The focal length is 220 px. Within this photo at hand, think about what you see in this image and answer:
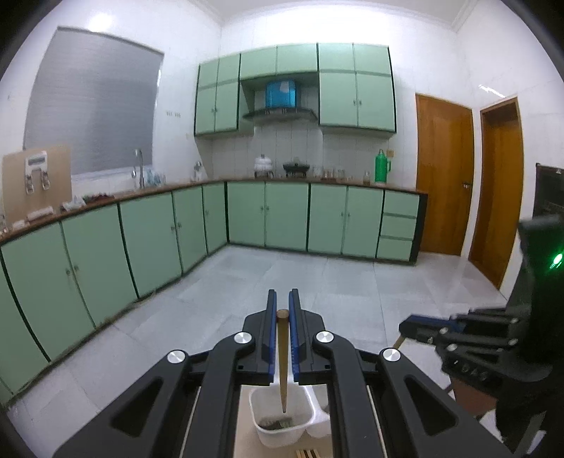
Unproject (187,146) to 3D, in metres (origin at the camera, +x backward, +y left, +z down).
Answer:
(-2.243, 1.131, -1.113)

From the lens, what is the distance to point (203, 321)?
1.22 metres

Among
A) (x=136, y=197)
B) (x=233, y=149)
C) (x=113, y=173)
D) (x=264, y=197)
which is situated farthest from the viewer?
(x=233, y=149)

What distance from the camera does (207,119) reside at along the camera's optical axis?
2.20 metres

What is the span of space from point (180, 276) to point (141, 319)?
61.9 centimetres

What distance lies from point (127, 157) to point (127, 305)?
128.2 centimetres

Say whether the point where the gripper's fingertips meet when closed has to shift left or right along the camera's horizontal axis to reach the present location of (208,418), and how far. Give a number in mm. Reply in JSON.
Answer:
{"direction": "left", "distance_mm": 19}

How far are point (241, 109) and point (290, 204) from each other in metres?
1.28

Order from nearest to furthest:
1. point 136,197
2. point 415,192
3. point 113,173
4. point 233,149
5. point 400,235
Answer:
point 136,197 → point 113,173 → point 415,192 → point 400,235 → point 233,149

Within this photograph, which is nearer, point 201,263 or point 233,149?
point 201,263

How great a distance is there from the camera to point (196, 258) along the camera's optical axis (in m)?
1.90

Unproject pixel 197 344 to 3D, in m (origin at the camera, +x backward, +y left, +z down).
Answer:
(-1.024, 0.461, 0.580)

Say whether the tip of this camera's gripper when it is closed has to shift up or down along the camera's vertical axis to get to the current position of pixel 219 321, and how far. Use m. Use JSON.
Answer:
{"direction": "down", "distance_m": 0.475}

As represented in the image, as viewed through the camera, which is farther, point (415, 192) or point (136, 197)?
point (415, 192)

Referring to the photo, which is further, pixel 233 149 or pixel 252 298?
pixel 233 149

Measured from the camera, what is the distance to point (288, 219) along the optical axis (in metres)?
2.20

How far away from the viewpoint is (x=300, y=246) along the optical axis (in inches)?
88.99

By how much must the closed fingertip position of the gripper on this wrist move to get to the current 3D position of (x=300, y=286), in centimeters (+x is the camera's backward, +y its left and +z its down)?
(-153.3, -15.1, 33.8)

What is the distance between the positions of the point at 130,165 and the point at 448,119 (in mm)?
3535

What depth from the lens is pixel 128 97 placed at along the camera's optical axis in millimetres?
1271

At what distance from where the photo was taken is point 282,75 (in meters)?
1.84

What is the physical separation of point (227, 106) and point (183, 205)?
1326 millimetres

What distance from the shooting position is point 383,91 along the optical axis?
1.58m

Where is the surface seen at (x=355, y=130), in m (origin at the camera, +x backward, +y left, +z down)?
(-1.957, -0.778, -1.131)

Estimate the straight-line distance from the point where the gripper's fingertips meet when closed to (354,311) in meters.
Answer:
1.38

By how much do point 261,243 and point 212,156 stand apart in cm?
146.9

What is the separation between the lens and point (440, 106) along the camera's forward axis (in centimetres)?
171.2
